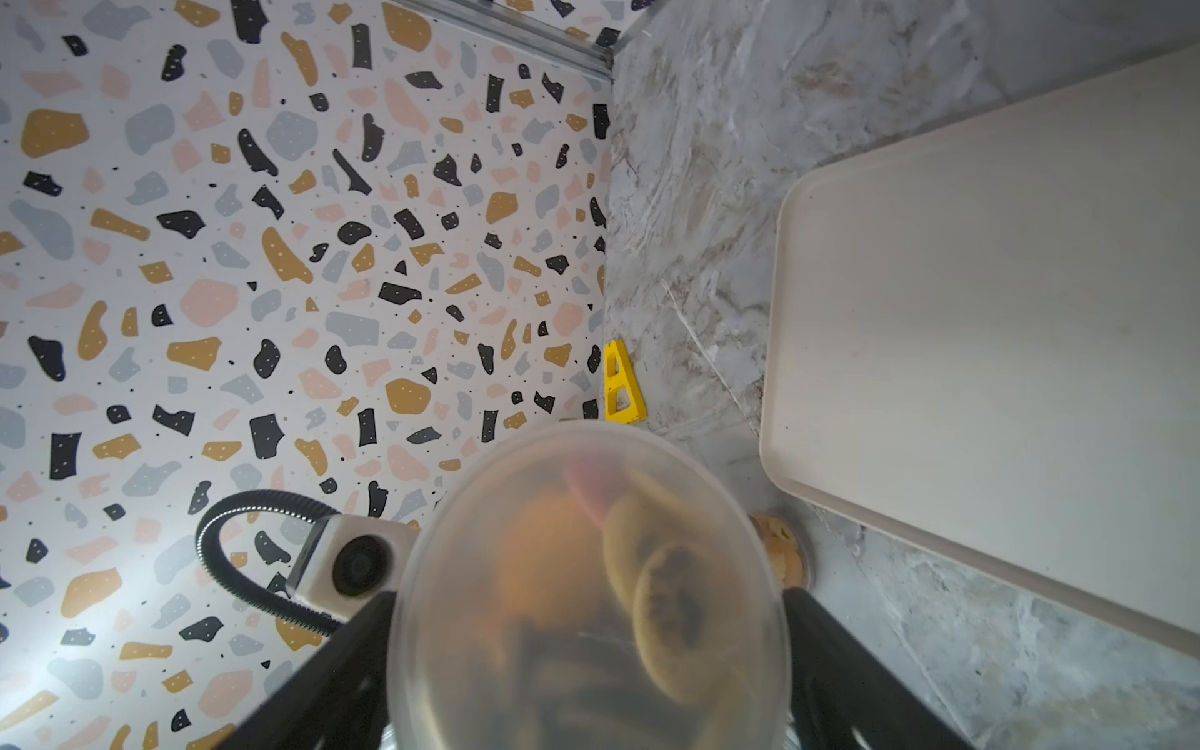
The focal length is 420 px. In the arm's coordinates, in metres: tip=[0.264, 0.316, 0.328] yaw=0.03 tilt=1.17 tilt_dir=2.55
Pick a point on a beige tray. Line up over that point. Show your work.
Beige tray: pixel (981, 397)
Going straight down, the gripper lands at: (593, 611)
Offset right in the picture ≈ -0.038 m, ignoring height (the point only appears right of the landing spot because of the viewpoint)
Offset up in the picture ≈ 0.056 m
Picture right, in the arm's axes = (cos(yaw), sin(yaw)) = (cos(0.03), sin(0.03)) = (1.000, 0.030)
Picture up, in the arm's axes = (-sin(yaw), cos(yaw)) = (-0.030, 1.000)
Move = offset right × picture right + offset up × picture up = -0.038 × (1.000, 0.030) + 0.056 × (-0.030, 1.000) = (-0.040, 0.055) m
Target = tip + move = (0.264, 0.316) + (-0.040, 0.055) = (0.224, 0.371) m
Distance to move = √((-0.040)² + 0.055²) = 0.068 m
Lined up before moving (within 0.02 m)? 0.068 ≥ 0.02, so no
